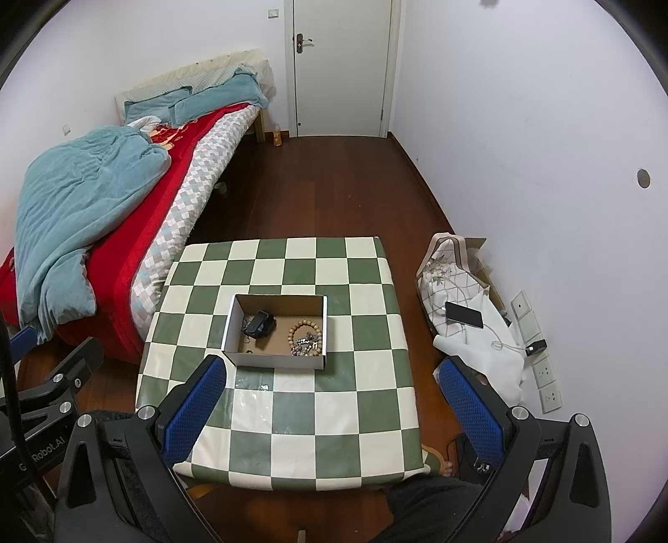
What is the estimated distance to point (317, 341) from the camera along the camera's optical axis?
1.616 ft

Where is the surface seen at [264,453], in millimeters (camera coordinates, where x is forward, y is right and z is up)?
(363, -117, -291)

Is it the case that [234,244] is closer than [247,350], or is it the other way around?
[247,350]

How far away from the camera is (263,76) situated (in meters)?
1.541

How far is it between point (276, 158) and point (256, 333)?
1809mm

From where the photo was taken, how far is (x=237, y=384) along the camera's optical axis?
0.437 meters

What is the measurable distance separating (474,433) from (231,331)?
0.444m

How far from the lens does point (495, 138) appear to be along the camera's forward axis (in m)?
0.777

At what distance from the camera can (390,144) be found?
2104mm

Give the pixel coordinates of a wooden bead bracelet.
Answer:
(306, 330)

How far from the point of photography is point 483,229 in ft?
3.225

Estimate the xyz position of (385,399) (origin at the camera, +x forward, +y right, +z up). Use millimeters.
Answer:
(431, 96, -209)

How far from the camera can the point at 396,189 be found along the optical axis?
5.323ft

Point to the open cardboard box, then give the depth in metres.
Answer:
[277,359], 0.421 metres

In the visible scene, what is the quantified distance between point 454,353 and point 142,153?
136.5 cm

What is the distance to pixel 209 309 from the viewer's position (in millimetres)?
533

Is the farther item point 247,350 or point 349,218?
point 349,218

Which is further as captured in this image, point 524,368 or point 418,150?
point 418,150

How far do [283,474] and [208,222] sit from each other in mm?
1415
